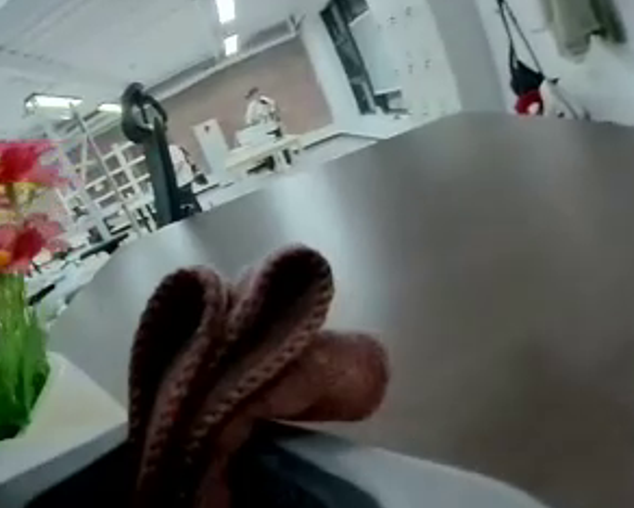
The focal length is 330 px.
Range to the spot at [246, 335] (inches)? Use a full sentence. Judging by eye, the spot at [246, 335] is 3.1 inches from the camera.
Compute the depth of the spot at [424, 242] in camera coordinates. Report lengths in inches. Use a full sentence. The spot at [424, 242] sits 11.7 inches from the camera.
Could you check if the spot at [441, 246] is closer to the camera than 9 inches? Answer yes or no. No
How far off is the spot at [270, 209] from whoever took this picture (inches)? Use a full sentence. The spot at [270, 209] is at a depth of 20.2 inches.
